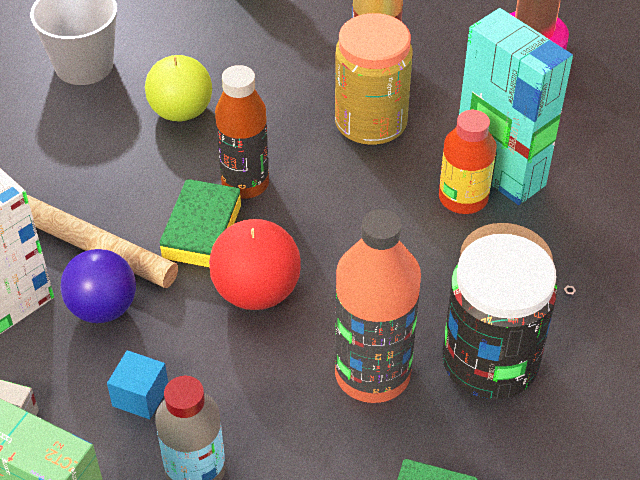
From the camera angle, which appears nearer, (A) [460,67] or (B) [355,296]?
(B) [355,296]

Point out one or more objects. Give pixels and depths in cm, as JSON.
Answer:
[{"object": "ball", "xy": [98, 286], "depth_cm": 106.5}, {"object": "jar", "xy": [499, 315], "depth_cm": 97.0}]

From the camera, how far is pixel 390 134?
1249 mm

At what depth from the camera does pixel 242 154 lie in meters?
1.165

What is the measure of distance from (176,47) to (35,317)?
38.7cm

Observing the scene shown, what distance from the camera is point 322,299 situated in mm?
1131

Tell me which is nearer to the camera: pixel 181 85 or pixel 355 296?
pixel 355 296

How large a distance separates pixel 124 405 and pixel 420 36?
0.568 m

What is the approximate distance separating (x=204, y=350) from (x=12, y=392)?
6.77 inches

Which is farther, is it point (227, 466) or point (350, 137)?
point (350, 137)

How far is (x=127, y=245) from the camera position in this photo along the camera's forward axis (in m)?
1.140

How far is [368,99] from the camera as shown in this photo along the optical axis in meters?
1.206

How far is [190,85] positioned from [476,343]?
42.6 centimetres

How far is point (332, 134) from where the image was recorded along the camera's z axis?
1.271 meters

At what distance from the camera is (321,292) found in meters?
1.136

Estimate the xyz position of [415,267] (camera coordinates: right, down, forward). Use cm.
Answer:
(7.6, 2.2, 96.7)

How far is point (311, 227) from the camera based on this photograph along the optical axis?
3.897 feet

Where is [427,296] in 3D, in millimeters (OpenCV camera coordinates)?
(100, 52, 1133)
